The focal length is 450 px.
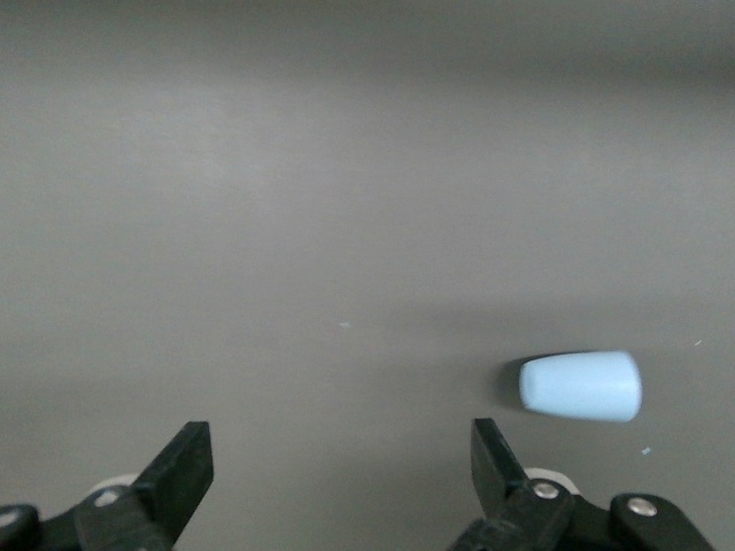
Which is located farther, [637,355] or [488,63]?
[637,355]

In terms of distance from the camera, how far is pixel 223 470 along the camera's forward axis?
0.54 metres

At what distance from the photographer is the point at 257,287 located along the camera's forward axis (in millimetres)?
508

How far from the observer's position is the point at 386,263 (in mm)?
510

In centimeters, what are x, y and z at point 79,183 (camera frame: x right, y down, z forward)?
(-31.9, -10.7, 48.4)

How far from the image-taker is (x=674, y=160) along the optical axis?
0.50 metres

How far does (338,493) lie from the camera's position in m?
0.55

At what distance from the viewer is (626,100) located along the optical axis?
0.49m

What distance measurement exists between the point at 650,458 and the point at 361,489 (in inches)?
14.46

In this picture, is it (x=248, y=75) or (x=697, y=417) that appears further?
(x=697, y=417)

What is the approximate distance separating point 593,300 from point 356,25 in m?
0.41

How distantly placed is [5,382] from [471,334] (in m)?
0.55

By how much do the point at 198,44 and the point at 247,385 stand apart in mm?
380

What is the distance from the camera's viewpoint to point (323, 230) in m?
0.50

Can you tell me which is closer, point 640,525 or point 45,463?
point 640,525

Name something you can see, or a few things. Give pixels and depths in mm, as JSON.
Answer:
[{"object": "cup", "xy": [580, 387], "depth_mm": 480}]

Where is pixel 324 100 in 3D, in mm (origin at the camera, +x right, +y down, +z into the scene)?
(-50, -195, 480)

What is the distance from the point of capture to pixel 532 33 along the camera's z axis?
47.7 centimetres
